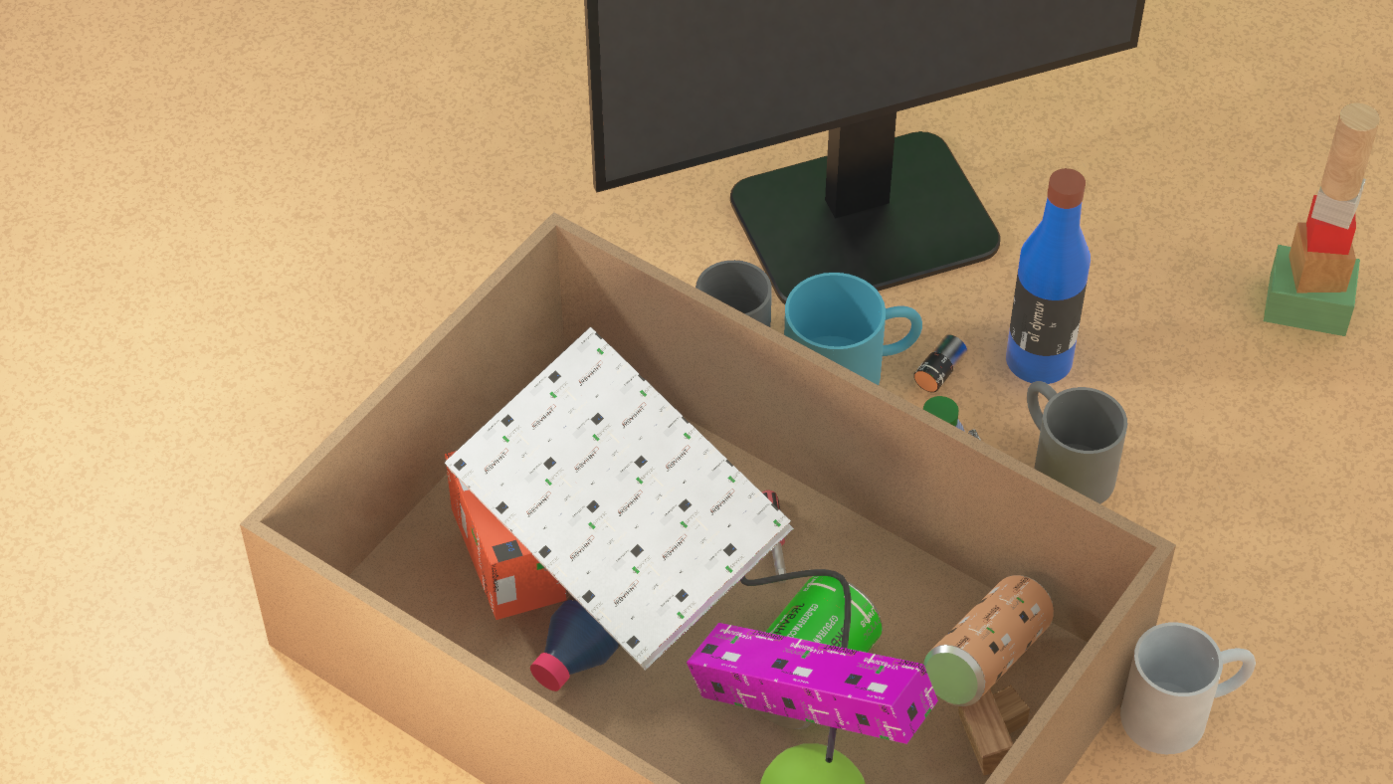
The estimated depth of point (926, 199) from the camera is 2.42 metres.
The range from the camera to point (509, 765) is 1.99 metres.
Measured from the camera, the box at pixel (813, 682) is 1.91 metres away.
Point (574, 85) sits 2.53 metres from the camera.
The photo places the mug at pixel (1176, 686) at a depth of 2.09 metres.
